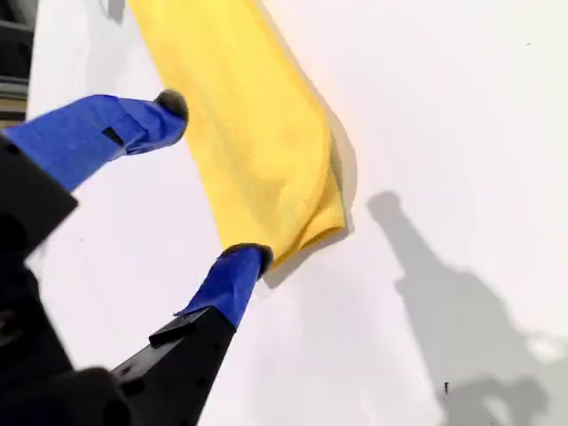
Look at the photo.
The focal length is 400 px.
Question: How far do you reckon the surface at [296, 76] is from the surface at [455, 157]? Use millimeters. No need to be exact.
Answer: roughly 106 mm

Question: Estimate how far from the lens the surface at [455, 157] is. Use millimeters. No need to be exact.
Answer: roughly 184 mm

Question: How far into the scene is the surface at [280, 319], counting from the camera? Use millimeters. No need to be exact.
Answer: roughly 272 mm

Question: Say whether the surface at [152, 47] sits closer to the lens than the surface at [296, 76] does. Reply YES or NO.
Answer: NO

Question: Along the viewing direction, how far away is the surface at [359, 134]? Use millimeters. No need to be exact.
Answer: roughly 217 mm

Question: At what distance from the camera does the surface at [330, 311] appear? Use millimeters. No need to be exact.
Answer: roughly 241 mm

Question: What is the direct line distance between the surface at [280, 319] and the surface at [330, 311]? Use millimeters. No need to be exact.
Answer: roughly 45 mm

